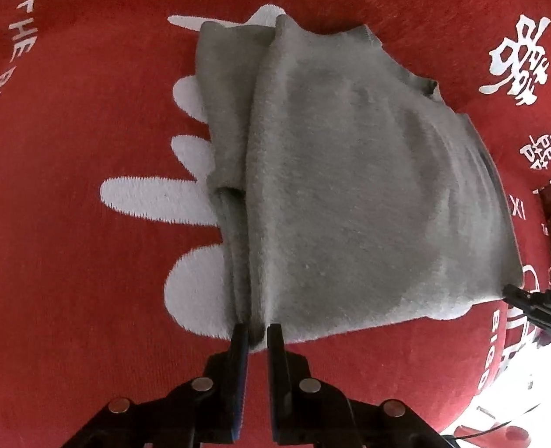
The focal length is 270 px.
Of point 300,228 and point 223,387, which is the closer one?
point 223,387

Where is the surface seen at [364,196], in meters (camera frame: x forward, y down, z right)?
(0.175, -0.019, 0.060)

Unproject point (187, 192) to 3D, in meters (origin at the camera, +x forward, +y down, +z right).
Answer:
(0.153, -0.019, -0.051)

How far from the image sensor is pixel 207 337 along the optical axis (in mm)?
138

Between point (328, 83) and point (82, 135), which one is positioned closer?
point (82, 135)

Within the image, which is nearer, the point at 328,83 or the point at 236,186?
the point at 236,186

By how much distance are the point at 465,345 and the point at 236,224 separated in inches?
11.82

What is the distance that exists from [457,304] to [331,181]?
0.174 meters

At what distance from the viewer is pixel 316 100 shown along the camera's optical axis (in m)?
0.177

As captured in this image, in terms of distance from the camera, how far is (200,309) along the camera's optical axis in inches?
5.50

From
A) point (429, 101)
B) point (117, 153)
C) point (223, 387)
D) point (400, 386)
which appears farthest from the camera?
point (429, 101)

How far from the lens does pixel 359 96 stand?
0.200 m

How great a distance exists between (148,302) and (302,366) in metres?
0.090

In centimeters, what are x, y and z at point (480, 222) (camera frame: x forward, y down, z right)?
(23.9, -1.1, 22.9)

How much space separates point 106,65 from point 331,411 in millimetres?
246

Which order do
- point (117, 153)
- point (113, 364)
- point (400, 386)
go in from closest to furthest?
1. point (113, 364)
2. point (117, 153)
3. point (400, 386)

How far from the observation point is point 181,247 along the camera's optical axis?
0.144 m

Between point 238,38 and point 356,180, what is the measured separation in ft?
0.485

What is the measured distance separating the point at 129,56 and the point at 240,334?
0.214m

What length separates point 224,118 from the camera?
0.518 feet

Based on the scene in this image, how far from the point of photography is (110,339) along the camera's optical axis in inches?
4.57

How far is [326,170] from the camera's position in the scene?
0.169 m

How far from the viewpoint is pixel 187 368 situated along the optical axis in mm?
129
